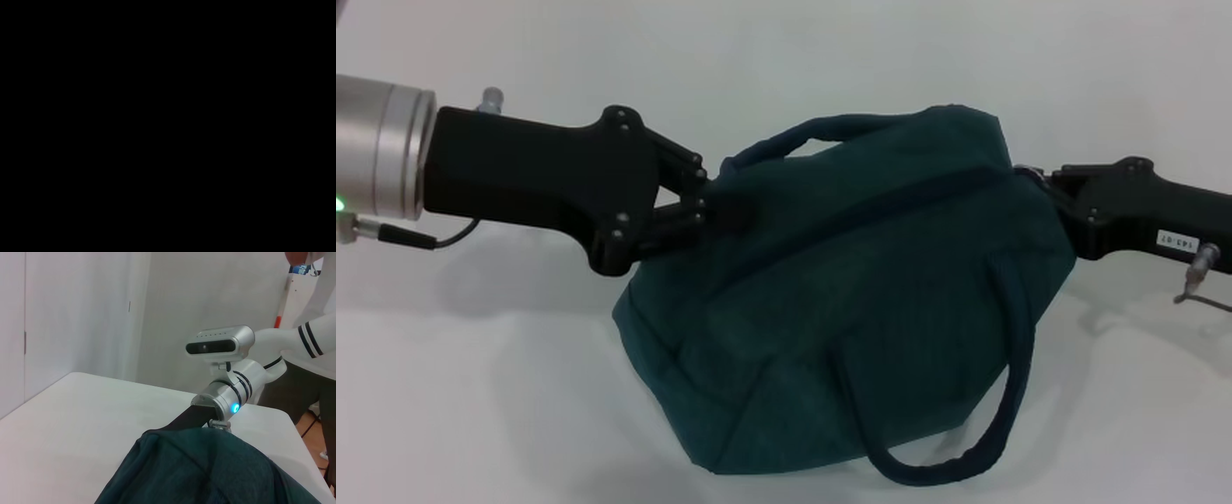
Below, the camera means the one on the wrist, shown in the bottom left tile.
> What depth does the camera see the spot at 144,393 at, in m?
About 0.825 m from the camera.
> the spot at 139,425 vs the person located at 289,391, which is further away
The person located at 289,391.
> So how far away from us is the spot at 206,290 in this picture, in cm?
It's about 157.6 cm away.
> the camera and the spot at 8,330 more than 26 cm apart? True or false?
True
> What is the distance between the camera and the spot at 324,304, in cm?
Approximately 87.0 cm.
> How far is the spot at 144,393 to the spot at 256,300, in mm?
It comes to 1008 mm.
